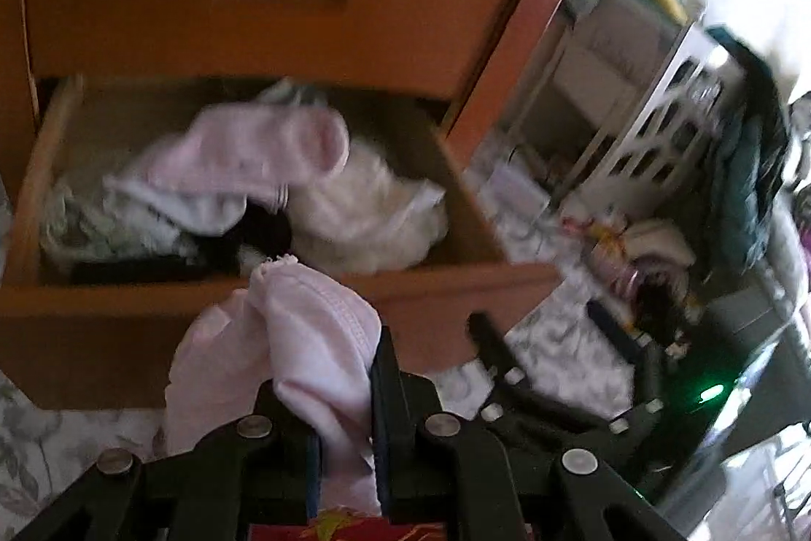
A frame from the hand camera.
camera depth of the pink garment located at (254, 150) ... 32.0 cm.
